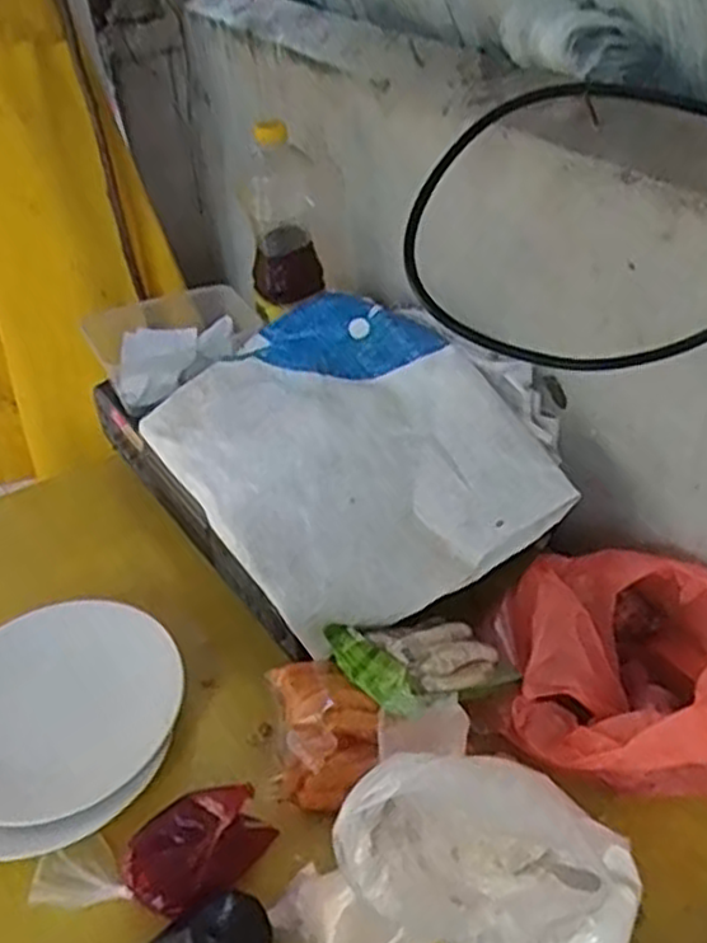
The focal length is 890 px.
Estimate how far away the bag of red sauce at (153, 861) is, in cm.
61.1
